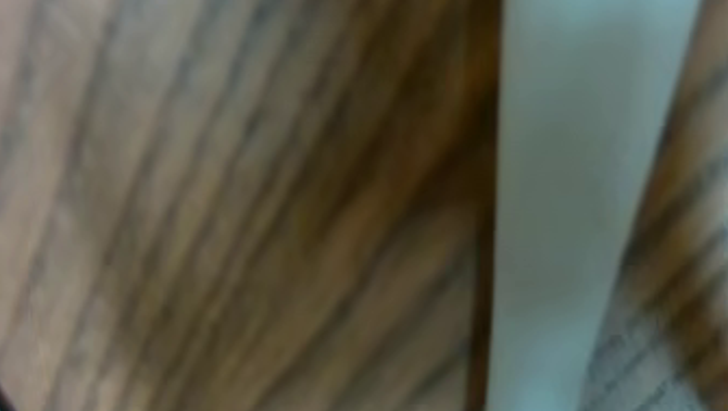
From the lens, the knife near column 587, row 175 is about 8.9 cm away.
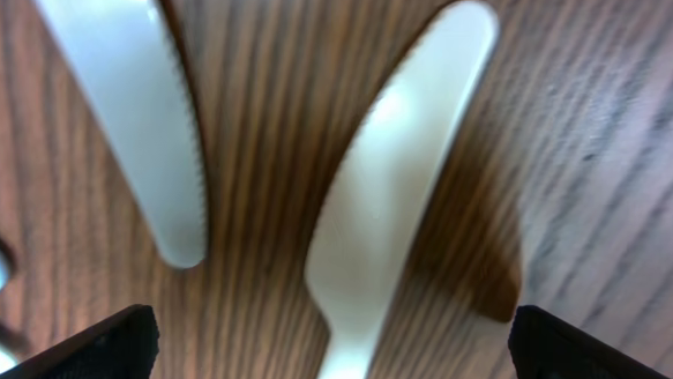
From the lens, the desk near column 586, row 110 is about 7.7 cm away.
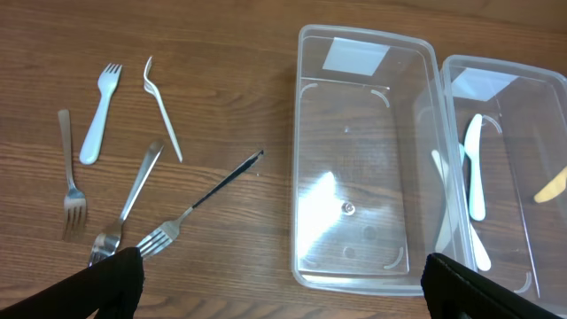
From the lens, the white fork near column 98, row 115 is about 39.1 cm away.
